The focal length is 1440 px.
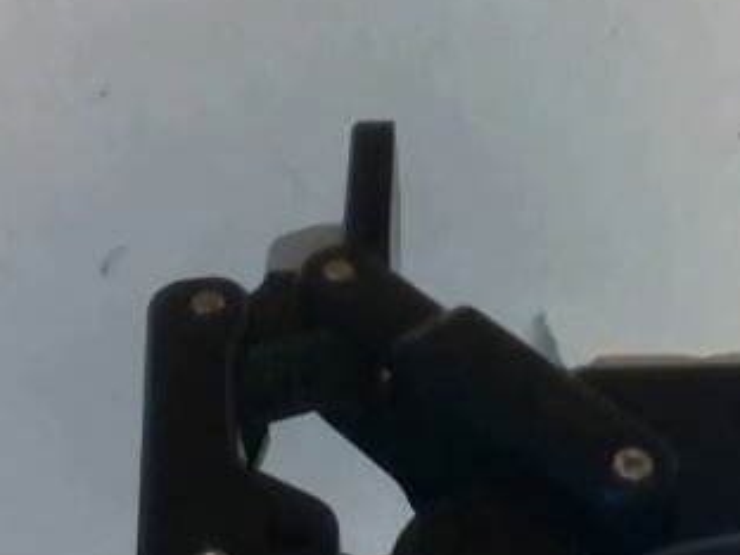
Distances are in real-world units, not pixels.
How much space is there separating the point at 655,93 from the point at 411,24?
3.18 inches

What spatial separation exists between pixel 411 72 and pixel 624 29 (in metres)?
0.07

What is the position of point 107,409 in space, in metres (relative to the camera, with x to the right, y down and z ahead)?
(-0.101, 0.051, 0.568)

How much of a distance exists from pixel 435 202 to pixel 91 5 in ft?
0.41

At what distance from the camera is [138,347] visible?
54.5cm

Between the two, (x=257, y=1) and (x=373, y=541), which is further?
(x=373, y=541)

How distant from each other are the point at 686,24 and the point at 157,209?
0.19 metres

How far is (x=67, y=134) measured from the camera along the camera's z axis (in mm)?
483

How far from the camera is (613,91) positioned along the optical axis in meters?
0.46

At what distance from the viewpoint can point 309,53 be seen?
1.498 ft

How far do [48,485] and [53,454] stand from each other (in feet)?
0.06

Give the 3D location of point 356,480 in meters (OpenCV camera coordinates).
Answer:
(-0.005, 0.082, 0.583)

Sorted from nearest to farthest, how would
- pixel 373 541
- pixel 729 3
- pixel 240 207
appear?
pixel 729 3
pixel 240 207
pixel 373 541

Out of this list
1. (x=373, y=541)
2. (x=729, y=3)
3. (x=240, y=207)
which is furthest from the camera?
(x=373, y=541)

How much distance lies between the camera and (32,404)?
56.9 cm

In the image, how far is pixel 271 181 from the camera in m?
0.49

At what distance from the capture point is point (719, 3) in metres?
0.43

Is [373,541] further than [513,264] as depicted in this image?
Yes

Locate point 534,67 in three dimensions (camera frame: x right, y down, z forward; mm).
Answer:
(52, -66, 454)

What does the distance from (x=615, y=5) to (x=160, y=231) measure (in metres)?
0.17

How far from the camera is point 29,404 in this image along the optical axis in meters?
0.57

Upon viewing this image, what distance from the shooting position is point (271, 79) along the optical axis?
1.523 ft
